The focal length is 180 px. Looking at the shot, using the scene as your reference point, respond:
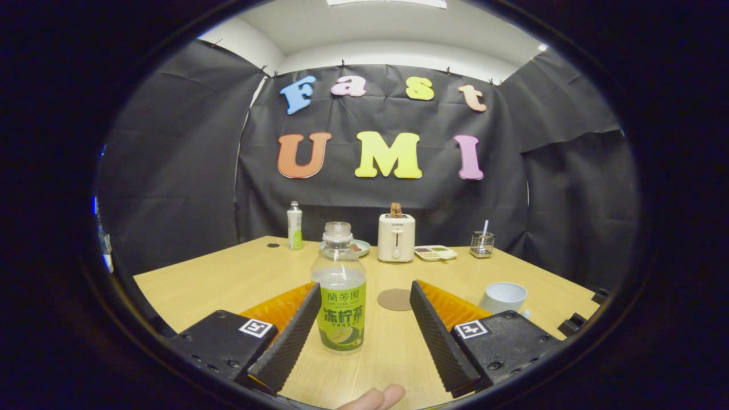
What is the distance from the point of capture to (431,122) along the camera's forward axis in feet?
3.05

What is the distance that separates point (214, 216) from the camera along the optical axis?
732 millimetres

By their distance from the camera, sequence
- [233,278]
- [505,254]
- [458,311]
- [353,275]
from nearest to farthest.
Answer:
[458,311]
[353,275]
[233,278]
[505,254]

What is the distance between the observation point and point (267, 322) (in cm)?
7.1

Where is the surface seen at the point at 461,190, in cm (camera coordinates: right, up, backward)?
(49.4, 11.3, -90.4)

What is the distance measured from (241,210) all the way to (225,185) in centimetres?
19.8

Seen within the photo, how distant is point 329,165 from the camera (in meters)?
0.95

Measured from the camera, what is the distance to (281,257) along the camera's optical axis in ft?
1.93

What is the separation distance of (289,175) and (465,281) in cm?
99.3

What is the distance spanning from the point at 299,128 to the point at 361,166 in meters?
0.49

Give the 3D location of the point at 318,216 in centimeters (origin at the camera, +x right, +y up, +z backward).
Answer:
(-27.1, -4.8, -93.8)

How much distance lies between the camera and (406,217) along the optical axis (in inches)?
28.81

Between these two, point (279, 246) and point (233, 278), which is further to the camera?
point (279, 246)

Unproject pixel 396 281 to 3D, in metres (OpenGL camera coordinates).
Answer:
(0.073, -0.230, -0.468)

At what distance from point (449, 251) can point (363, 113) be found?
967mm

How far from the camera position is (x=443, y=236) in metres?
0.91

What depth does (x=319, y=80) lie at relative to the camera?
942 mm

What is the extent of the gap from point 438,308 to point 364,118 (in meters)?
1.10

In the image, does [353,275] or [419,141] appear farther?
[419,141]

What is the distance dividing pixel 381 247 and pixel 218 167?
99.4 cm

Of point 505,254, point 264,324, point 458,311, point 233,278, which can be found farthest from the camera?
point 505,254

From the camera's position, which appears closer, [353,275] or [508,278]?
[353,275]

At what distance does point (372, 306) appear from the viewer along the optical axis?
1.116 ft
